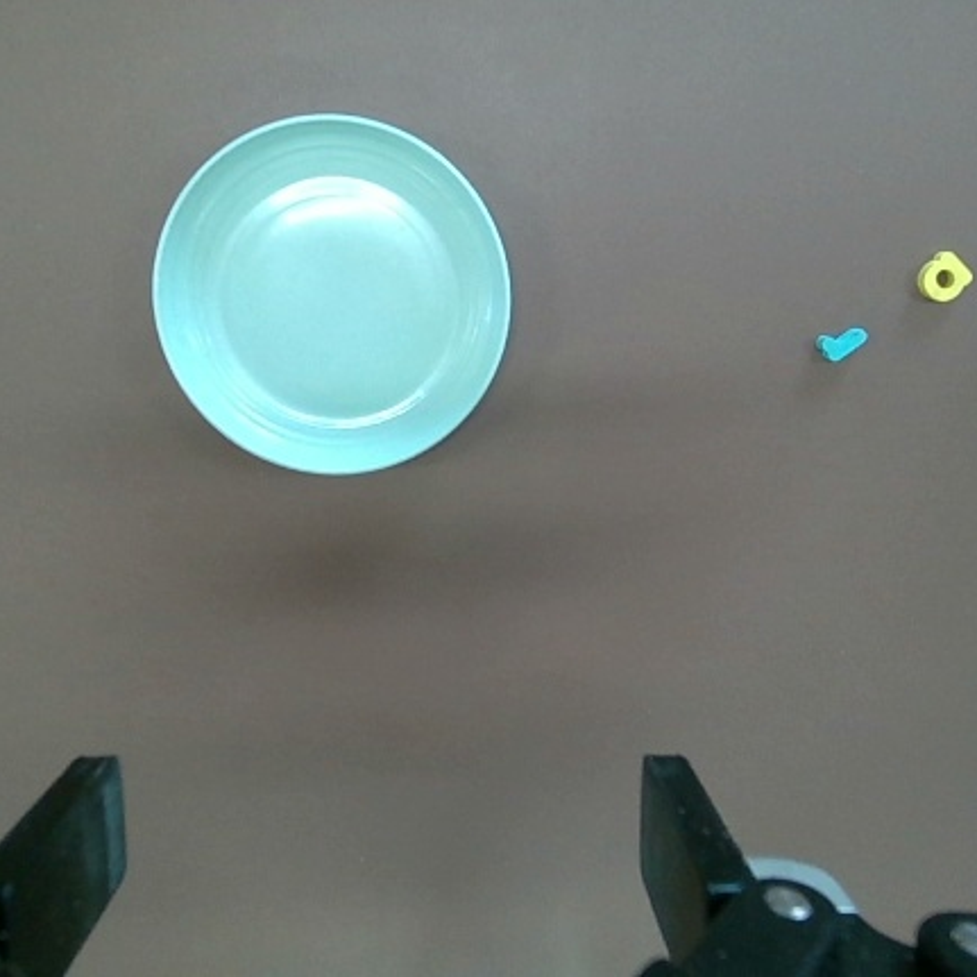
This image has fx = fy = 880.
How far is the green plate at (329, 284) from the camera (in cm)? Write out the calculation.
Physical size ≈ 19.5 cm
Edges: (330, 116), (330, 472)
Size in pixels = 472 - 116 = 356 px
Distance from the camera = focal length * physical size / size in pixels = 880 * 19.5 / 356 = 48.2 cm
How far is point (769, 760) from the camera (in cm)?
58.0
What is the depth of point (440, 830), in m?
0.589
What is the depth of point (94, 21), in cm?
47.3
